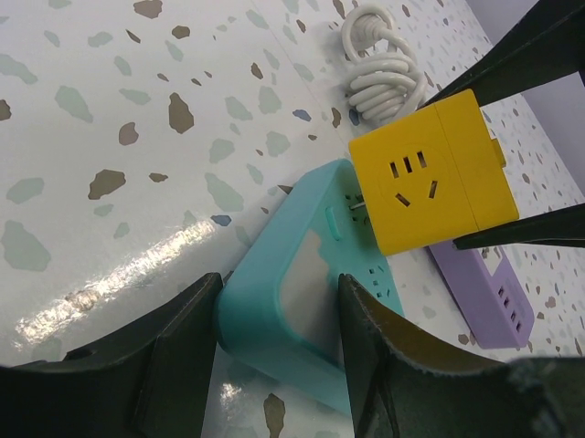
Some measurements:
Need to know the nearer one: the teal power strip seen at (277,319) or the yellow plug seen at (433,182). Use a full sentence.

Weighing the teal power strip seen at (277,319) against the yellow plug seen at (433,182) for camera distance, the nearer is the teal power strip.

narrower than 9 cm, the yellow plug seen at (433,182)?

yep

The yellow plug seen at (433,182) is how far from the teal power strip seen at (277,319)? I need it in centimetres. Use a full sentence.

The segment joining the teal power strip seen at (277,319) and the yellow plug seen at (433,182) has a length of 8.8 cm.

